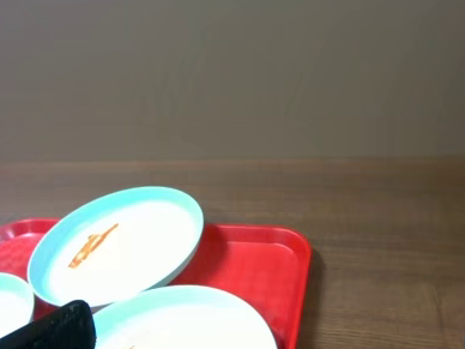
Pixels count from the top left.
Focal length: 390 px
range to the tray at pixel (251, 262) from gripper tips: 31.9 centimeters
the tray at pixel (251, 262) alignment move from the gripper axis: 3.3 centimeters left and 17.9 centimeters down
